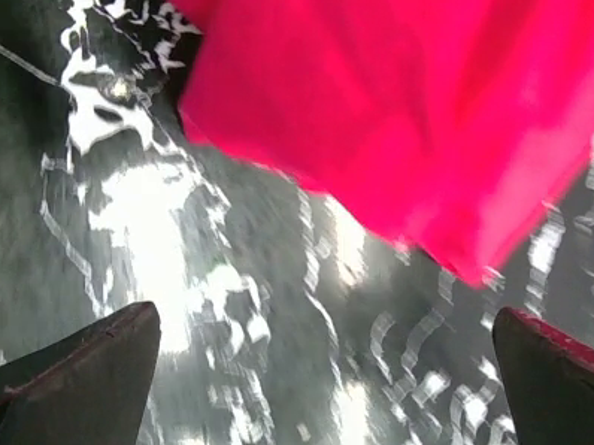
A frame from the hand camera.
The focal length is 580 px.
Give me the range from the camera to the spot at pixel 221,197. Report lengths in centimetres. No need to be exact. 23 cm.
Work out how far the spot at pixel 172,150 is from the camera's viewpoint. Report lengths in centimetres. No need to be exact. 22 cm.
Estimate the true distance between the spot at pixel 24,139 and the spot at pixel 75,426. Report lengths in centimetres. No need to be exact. 12 cm.
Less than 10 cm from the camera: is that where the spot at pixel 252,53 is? No.
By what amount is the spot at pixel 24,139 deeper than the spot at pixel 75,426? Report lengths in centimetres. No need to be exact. 9 cm.
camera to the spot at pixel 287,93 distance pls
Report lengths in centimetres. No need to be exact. 18 cm.
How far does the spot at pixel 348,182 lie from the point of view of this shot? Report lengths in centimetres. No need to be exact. 18 cm.
